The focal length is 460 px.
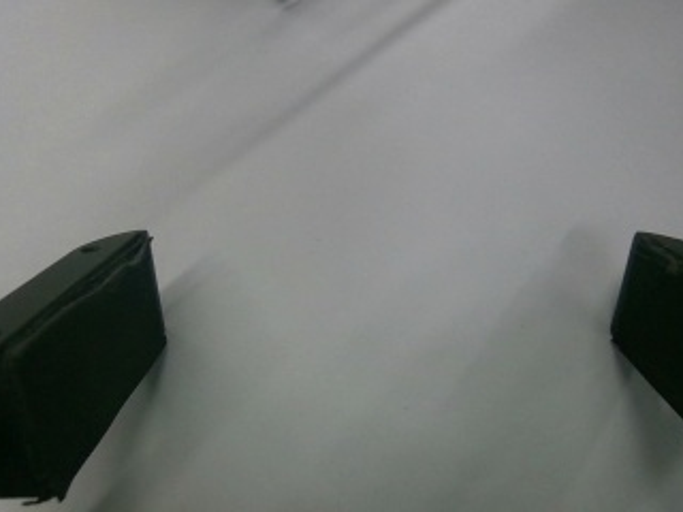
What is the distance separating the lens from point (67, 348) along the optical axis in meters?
0.062

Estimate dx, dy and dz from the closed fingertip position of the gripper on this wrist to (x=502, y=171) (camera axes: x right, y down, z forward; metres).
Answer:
(0.025, -0.023, 0.001)

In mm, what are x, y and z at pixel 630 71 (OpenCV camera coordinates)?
(79, -51, 123)

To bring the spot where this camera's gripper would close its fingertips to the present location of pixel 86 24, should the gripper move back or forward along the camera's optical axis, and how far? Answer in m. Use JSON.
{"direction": "forward", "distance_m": 0.022}

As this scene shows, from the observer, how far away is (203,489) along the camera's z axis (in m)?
0.088

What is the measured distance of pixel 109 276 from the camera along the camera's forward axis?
7.1 cm

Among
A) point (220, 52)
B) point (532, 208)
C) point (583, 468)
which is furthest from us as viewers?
point (220, 52)

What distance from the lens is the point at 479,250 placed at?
0.342 ft

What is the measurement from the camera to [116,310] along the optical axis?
72 millimetres

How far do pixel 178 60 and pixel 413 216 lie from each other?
0.255ft

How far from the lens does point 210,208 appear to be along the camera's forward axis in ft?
0.361

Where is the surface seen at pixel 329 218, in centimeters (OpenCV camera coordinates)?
(-0.3, -0.9, 10.8)

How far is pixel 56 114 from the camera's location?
12.1cm

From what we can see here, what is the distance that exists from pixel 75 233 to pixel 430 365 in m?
0.085

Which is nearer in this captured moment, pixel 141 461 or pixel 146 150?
pixel 141 461

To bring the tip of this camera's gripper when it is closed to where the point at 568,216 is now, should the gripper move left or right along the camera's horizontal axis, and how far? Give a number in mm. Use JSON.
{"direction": "right", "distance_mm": 39}

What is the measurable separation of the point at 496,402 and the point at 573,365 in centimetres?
1.8

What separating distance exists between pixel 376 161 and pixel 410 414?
0.195 feet

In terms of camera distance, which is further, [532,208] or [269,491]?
[532,208]

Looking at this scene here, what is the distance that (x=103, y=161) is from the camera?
0.380 feet

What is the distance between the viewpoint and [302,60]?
126 millimetres

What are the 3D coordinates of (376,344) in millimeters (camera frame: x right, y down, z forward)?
(7, 19, 97)

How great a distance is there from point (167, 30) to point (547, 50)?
0.107 metres

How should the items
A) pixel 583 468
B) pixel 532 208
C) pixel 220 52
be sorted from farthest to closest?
1. pixel 220 52
2. pixel 532 208
3. pixel 583 468

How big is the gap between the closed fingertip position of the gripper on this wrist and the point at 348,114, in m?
0.041

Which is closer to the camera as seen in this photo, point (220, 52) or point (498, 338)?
point (498, 338)
